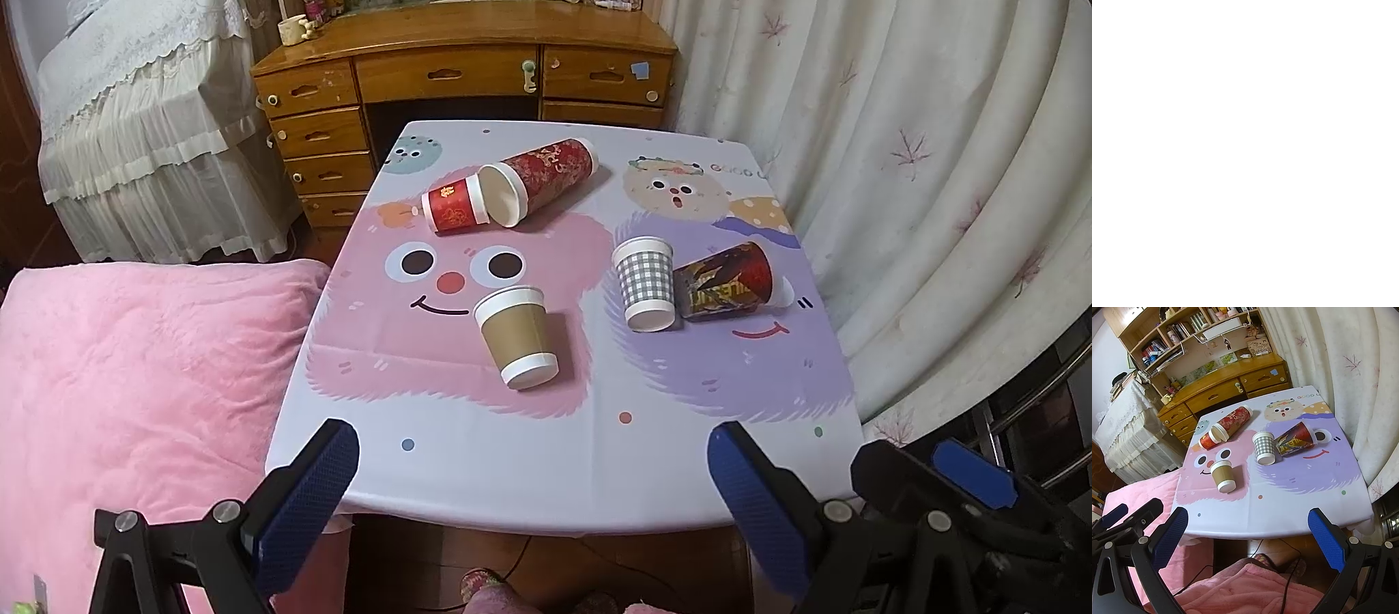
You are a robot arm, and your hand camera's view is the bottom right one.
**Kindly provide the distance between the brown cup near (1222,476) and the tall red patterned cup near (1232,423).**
0.246 meters

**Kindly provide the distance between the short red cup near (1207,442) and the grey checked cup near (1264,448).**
0.273 meters

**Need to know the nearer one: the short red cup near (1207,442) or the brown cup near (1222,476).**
The brown cup

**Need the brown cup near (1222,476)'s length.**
0.104 meters

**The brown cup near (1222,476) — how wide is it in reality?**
0.065 meters

